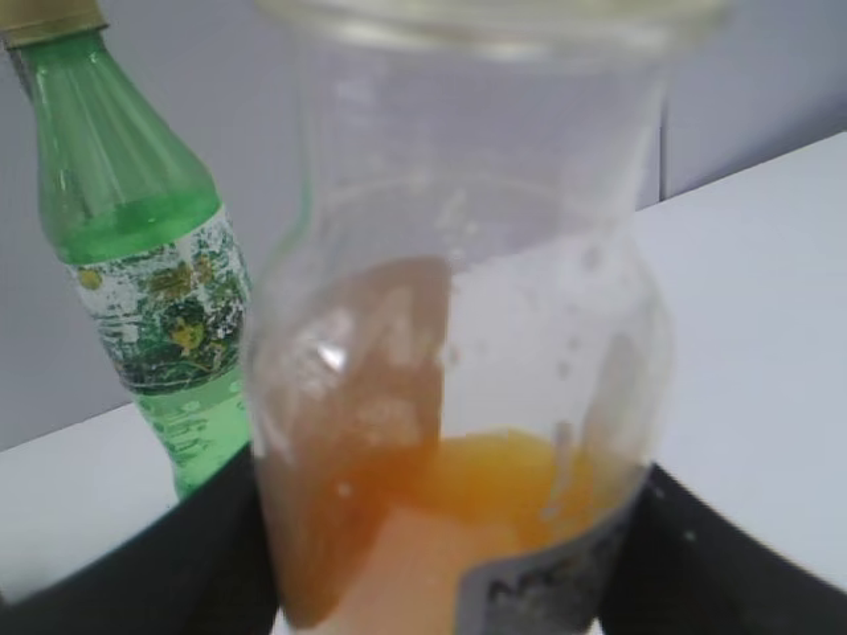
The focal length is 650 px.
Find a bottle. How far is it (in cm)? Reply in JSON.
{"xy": [136, 225], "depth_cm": 21.9}
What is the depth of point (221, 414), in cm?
26.8
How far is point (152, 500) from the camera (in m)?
0.30
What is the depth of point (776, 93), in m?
0.55
